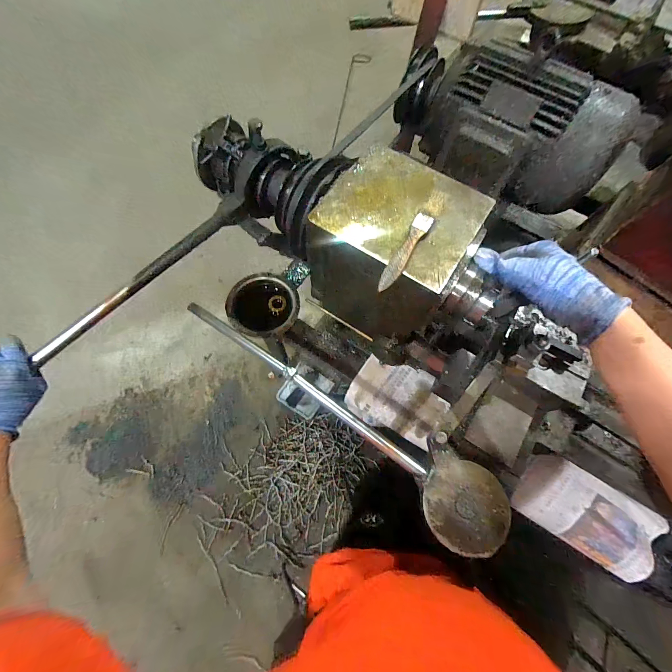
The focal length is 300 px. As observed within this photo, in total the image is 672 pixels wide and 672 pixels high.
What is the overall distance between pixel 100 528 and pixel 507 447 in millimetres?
1378

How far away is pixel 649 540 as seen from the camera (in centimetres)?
48.5

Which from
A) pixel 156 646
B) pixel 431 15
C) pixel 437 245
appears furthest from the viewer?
pixel 156 646

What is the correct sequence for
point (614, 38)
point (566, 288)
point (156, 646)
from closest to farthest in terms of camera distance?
point (566, 288) → point (614, 38) → point (156, 646)

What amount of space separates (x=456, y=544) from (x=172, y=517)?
3.787ft

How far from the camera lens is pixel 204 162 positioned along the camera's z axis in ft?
1.470

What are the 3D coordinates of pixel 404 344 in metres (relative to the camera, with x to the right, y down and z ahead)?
(0.109, 0.014, 0.482)

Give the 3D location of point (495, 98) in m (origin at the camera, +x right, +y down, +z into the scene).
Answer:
(0.251, -0.372, 0.477)

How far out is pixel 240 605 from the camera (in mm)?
1021

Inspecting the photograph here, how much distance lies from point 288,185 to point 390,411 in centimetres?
42.1

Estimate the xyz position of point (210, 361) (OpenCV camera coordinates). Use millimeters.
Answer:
(-551, 112, 1332)

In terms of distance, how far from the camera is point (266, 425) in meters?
1.246

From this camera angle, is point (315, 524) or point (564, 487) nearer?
point (564, 487)

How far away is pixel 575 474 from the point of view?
1.627ft

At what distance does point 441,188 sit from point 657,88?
35.65 inches

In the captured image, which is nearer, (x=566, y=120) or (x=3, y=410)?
(x=3, y=410)

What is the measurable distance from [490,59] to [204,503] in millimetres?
1455

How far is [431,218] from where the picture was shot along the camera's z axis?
13.35 inches

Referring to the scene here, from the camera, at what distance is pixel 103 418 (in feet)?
4.155

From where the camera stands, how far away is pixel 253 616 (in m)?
1.002

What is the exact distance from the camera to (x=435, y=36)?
0.662m

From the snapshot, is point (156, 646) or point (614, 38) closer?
point (614, 38)

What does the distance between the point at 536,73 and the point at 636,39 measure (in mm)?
624
